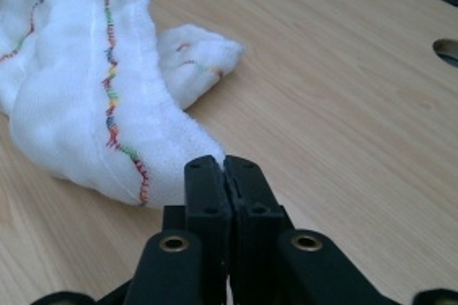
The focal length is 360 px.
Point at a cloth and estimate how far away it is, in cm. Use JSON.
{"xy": [82, 103], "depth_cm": 17.7}
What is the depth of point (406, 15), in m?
0.369
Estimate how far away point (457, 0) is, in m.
1.734
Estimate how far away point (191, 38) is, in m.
0.280
